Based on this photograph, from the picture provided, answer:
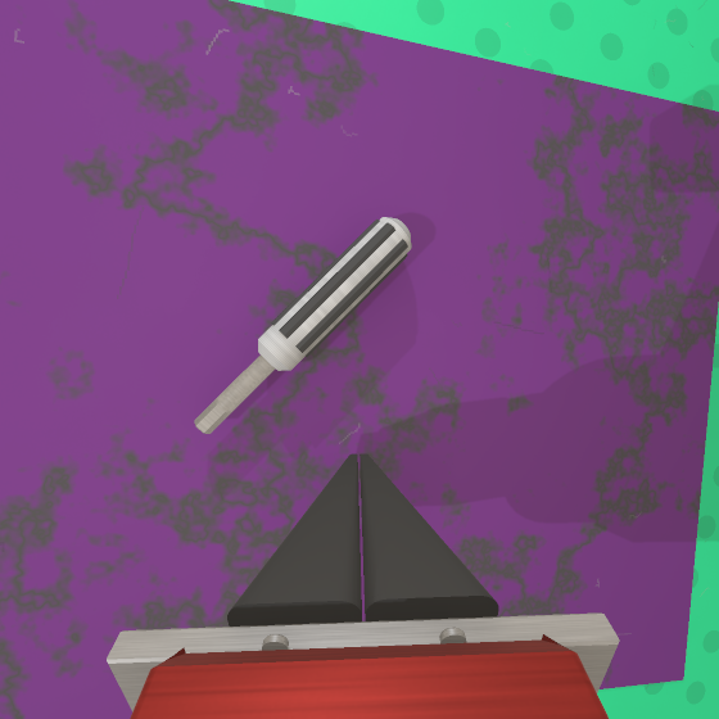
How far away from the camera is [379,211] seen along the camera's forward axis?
14.4 cm

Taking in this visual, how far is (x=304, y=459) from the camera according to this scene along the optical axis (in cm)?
14.3

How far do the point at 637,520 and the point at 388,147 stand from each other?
0.19 m

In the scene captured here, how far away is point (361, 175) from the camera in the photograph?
14.2 centimetres

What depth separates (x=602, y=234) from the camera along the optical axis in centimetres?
16.2

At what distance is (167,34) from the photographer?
129mm

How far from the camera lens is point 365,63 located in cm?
14.1

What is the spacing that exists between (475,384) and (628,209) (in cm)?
10.2

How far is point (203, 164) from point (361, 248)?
2.47 inches

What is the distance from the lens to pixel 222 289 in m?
0.14

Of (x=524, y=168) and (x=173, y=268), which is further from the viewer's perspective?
(x=524, y=168)

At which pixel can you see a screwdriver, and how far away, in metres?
(317, 312), 0.125 metres

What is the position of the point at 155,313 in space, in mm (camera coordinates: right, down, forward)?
(-70, -16, 131)

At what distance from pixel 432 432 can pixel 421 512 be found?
0.03 m

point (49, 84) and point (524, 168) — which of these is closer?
point (49, 84)

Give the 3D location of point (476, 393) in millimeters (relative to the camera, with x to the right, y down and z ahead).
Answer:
(48, 14, 154)

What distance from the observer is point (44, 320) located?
0.12 metres
